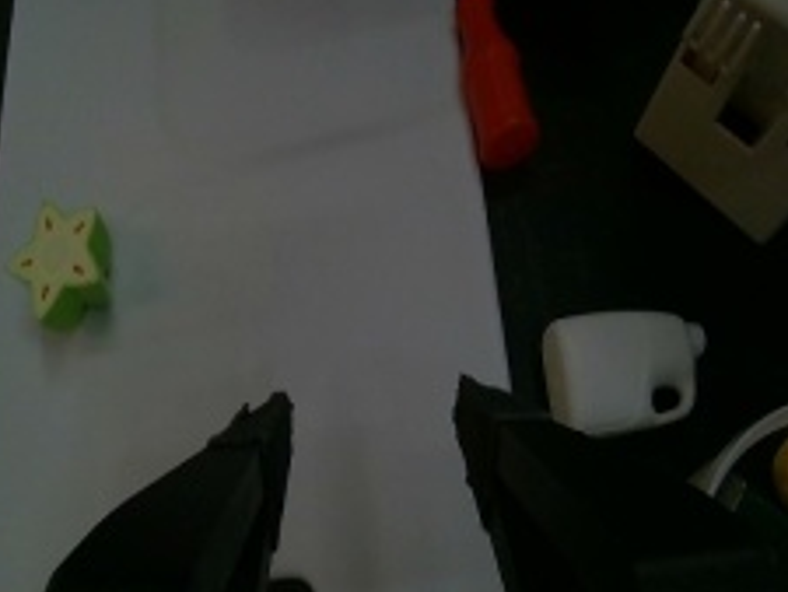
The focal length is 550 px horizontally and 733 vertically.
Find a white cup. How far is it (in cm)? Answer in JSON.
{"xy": [618, 355], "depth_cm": 24.0}
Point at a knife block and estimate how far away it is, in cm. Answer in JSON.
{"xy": [733, 92], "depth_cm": 24.6}
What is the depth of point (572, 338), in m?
0.24
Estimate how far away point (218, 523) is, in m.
0.08
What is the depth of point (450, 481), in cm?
24.9
